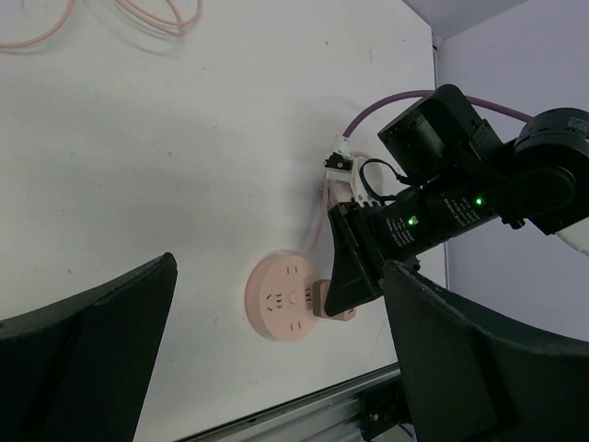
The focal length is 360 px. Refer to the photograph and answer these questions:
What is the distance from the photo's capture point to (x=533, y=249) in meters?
0.703

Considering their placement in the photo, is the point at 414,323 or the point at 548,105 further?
the point at 548,105

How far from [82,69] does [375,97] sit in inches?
17.99

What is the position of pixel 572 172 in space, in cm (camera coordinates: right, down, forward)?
(18.4, -3.3, 23.4)

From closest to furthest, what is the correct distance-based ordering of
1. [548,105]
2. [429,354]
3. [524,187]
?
1. [429,354]
2. [524,187]
3. [548,105]

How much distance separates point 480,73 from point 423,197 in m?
0.648

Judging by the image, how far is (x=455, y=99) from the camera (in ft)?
0.918

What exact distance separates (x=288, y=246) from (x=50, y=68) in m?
0.302

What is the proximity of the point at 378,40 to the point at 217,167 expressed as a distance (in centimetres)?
43.4

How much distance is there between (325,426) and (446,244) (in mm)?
492

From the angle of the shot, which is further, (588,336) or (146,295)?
(588,336)

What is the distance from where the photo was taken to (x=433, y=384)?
0.096m

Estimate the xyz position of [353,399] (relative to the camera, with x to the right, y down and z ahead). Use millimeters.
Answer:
(89, 258, 525)

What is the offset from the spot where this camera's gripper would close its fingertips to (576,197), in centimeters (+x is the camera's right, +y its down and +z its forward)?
(19.6, -3.5, 9.0)

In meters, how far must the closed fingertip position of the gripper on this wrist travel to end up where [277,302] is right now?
0.268

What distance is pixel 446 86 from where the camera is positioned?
282 mm

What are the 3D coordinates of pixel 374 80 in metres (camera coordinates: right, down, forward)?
(0.141, -0.249, 0.626)

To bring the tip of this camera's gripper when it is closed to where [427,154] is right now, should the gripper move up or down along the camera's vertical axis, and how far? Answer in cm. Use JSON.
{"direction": "up", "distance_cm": 7.4}

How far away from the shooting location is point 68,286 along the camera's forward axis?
0.968 feet

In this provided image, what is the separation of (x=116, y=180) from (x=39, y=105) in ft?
0.267

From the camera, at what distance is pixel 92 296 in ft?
0.322

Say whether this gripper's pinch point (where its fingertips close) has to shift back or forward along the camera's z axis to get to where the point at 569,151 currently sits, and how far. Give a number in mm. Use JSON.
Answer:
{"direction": "forward", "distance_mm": 82}

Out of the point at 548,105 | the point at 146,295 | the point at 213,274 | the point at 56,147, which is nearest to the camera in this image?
the point at 146,295

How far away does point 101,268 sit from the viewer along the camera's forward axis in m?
0.313

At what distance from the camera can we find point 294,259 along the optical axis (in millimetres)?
430

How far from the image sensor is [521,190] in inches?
9.73
